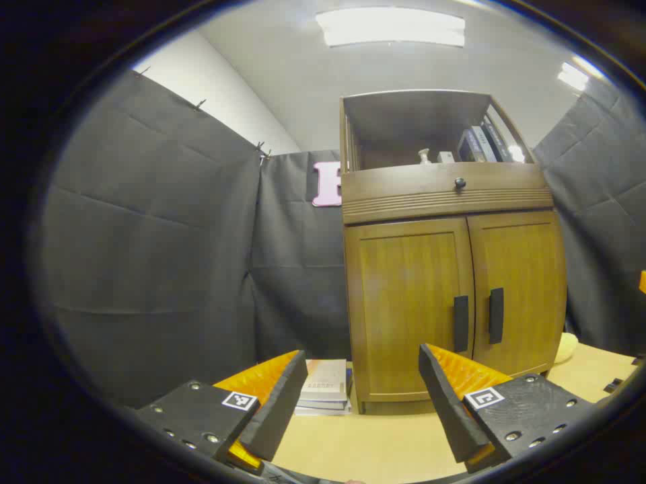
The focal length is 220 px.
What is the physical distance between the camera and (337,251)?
2.823 ft

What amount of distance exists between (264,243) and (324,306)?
0.402m

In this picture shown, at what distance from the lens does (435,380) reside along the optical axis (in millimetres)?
76

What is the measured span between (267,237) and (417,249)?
69.3 centimetres

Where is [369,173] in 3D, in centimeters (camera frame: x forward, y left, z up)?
(47.7, -10.6, 18.6)

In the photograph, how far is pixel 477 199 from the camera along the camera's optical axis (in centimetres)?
37.2

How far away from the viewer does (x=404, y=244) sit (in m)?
0.418

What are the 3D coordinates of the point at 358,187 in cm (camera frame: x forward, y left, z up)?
(47.7, -7.8, 14.4)

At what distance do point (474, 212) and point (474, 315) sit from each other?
0.839 feet

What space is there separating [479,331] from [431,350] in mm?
366

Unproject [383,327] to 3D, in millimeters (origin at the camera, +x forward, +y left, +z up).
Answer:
(403, -121, -202)

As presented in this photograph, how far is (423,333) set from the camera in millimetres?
374

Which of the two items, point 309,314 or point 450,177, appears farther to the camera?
point 309,314

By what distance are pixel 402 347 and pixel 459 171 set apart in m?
0.470

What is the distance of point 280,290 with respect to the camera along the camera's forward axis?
35.44 inches

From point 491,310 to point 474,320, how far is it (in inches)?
1.75

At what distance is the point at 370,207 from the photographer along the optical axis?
0.456 m

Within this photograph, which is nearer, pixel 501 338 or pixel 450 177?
pixel 501 338

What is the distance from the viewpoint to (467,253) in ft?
1.203

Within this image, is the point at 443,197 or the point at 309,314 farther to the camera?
the point at 309,314

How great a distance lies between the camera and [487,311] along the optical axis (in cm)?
32.7
